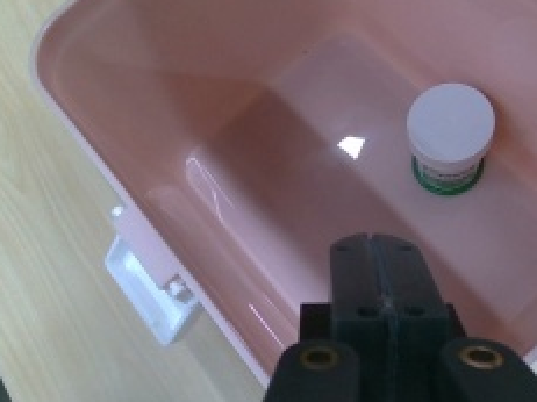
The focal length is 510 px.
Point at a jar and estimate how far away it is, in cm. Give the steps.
Pixel: (452, 128)
Opposite edges: (410, 139), (491, 139)
Apparent span = 491 - 410 = 81 px
True span ≈ 3.7 cm
Depth = focal length · true span / apparent span = 510 · 3.7 / 81 = 23.3 cm
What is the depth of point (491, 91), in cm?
26.0
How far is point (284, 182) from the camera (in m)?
0.305
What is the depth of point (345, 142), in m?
0.303
